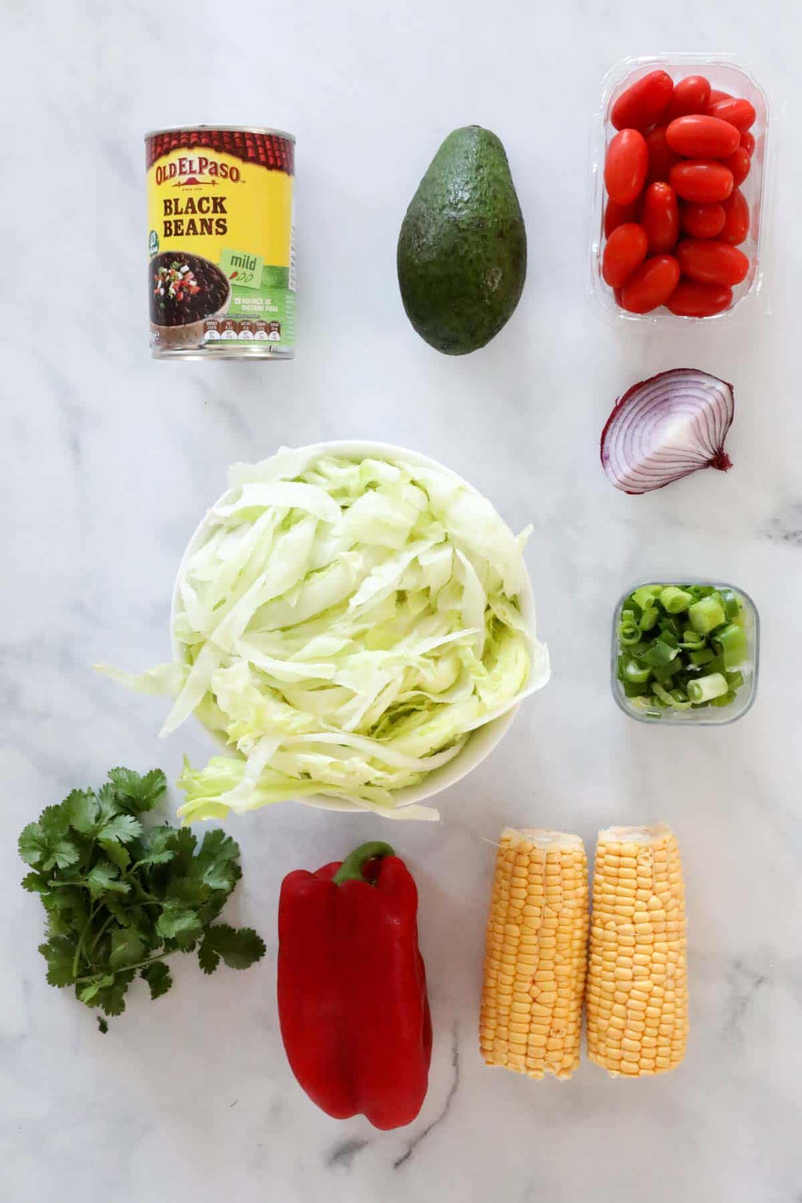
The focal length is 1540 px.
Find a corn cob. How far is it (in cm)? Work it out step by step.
Location: (535, 956)
Endpoints: (530, 1076), (543, 833)
Size in pixels = √((543 - 530)² + (1076 - 833)²) = 243 px
Real size ≈ 11.8 cm
Distance from the camera = focal length × real size / size in pixels = 1540 × 11.8 / 243 = 74.8 cm
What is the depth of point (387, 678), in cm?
65.5
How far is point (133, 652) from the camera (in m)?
0.805
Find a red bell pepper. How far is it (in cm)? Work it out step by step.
Location: (355, 986)
Endpoints: (345, 859), (377, 1126)
Size in pixels = √((377 - 345)² + (1126 - 859)²) = 269 px
Real size ≈ 13.1 cm
Distance from the camera = focal length × real size / size in pixels = 1540 × 13.1 / 269 = 75.0 cm
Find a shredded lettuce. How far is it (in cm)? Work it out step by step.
Location: (344, 631)
Endpoints: (182, 776), (492, 509)
Size in pixels = √((492 - 182)² + (776 - 509)²) = 409 px
Real size ≈ 17.9 cm
Distance from the camera = focal length × real size / size in pixels = 1540 × 17.9 / 409 = 67.4 cm
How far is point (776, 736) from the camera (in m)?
0.793
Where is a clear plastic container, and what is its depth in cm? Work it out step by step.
Location: (749, 188)
Endpoints: (687, 320), (694, 53)
Size in pixels = √((694 - 687)² + (320 - 53)²) = 267 px
Real size ≈ 13.1 cm
Distance from the camera = focal length × real size / size in pixels = 1540 × 13.1 / 267 = 75.6 cm
